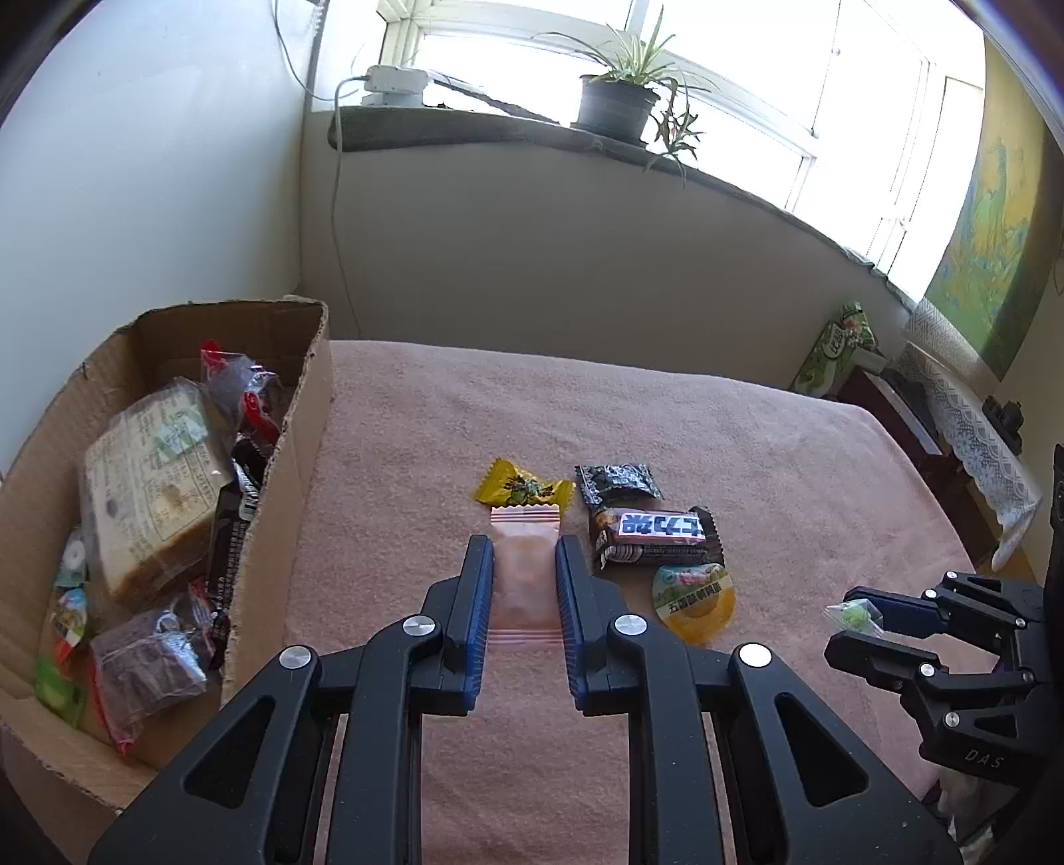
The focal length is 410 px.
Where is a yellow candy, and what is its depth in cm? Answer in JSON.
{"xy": [524, 491], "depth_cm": 21.0}
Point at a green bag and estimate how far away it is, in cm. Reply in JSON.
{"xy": [832, 353], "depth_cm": 78.7}
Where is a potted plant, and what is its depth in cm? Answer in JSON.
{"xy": [619, 100], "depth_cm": 48.6}
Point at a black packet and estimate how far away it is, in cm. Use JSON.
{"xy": [619, 481], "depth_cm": 22.7}
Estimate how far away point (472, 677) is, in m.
0.070
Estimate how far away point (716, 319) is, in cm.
76.7
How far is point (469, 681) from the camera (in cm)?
6.8
